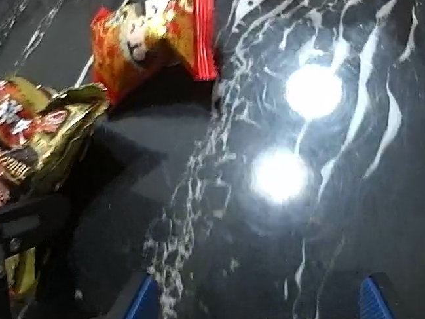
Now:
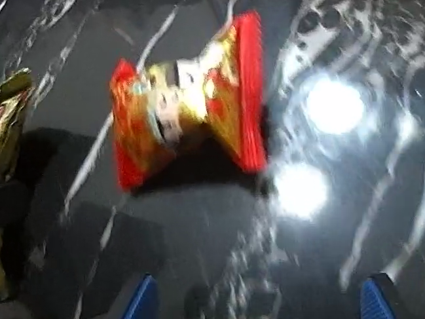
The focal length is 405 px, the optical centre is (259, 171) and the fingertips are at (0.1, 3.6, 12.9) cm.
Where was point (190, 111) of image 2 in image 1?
[153, 31]
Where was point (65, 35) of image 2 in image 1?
out of view
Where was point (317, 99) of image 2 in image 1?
[264, 32]
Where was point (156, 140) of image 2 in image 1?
[126, 60]
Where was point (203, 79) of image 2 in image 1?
[164, 8]
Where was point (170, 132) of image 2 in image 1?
[138, 51]
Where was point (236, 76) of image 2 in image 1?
[192, 6]
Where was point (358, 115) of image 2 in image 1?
[298, 43]
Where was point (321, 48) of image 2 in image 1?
out of view
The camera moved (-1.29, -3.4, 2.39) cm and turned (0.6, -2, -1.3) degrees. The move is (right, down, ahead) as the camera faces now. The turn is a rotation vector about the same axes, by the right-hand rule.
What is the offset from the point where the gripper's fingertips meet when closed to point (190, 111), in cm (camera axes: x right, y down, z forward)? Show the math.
Same point in image 1: (153, 31)
Lens distortion: too large to triangulate
Estimated depth ≈ 12.2 cm
Right of the camera = (x - centre x) * depth / focal length = (190 - 259) * 12.2 / 405 = -2.1 cm
Down from the camera = (y - centre y) * depth / focal length = (111 - 171) * 12.2 / 405 = -1.8 cm
Offset = (right, down, depth) - fingertips = (-2.1, -1.8, 12.2) - (0.1, 3.6, 12.9) = (-2.2, -5.4, -0.7) cm
Between the fingers? no
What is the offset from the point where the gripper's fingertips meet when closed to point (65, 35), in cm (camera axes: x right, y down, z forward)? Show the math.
Same point in image 1: out of view, so can't triangulate
Estimated depth ≈ 19.6 cm
Right of the camera ≈ -10.7 cm
Down from the camera ≈ -7.5 cm
Offset = (right, down, depth) - fingertips = (-10.7, -7.5, 19.6) - (0.1, 3.6, 12.9) = (-10.8, -11.1, 6.7) cm
Between the fingers? no
